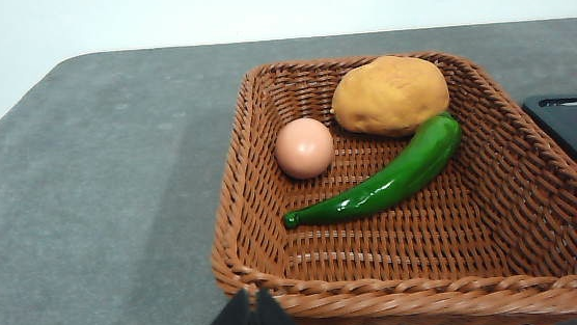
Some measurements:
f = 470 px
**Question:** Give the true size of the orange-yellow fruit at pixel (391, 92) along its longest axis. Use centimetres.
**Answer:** I'd say 9.1 centimetres.

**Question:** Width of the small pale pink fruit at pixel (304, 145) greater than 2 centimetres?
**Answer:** Yes.

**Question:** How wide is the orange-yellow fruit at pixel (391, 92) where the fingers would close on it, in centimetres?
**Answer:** 6.4 centimetres, roughly.

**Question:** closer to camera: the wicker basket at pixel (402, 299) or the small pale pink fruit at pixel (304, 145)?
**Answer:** The wicker basket sits closer.

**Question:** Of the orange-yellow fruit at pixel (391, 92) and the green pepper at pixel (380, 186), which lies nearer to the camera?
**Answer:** The green pepper is nearer the lens.

